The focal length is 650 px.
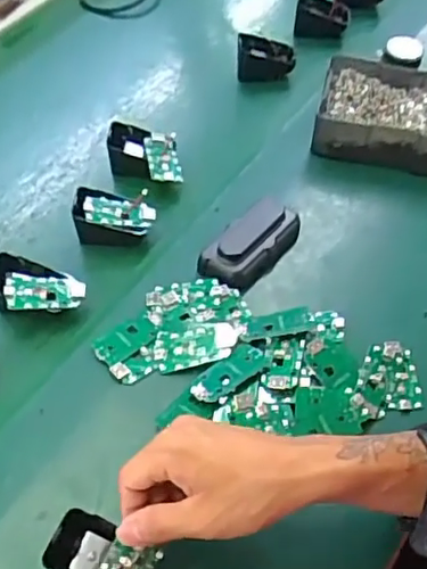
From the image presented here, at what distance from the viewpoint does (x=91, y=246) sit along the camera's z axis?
632 mm

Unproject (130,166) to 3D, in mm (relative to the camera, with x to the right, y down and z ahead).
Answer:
(-85, -114, 690)

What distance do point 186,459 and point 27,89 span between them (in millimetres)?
684

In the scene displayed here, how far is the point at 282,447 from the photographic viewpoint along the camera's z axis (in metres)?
0.373

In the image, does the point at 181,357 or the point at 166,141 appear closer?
the point at 181,357

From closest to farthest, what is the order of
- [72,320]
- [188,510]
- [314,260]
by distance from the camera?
[188,510]
[72,320]
[314,260]

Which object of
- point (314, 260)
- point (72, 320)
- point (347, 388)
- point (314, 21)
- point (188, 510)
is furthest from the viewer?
point (314, 21)

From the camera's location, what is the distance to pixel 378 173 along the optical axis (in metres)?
0.711

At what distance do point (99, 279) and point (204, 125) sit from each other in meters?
0.233

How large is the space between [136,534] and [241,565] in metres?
0.087

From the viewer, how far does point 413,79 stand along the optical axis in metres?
0.754

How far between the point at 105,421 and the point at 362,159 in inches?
15.90

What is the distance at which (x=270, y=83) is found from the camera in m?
0.814

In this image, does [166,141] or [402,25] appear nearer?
[166,141]

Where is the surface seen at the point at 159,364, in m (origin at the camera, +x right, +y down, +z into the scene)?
(-0.044, 0.068, 0.524)

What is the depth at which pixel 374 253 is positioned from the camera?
2.081 ft

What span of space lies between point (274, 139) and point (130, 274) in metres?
0.256

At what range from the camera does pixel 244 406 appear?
48.6 centimetres

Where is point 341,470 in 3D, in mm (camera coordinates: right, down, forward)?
(74, 109, 363)

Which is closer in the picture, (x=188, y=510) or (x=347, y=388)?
(x=188, y=510)

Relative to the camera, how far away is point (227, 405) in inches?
19.25

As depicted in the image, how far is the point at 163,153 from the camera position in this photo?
0.697 metres

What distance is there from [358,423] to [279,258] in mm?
185
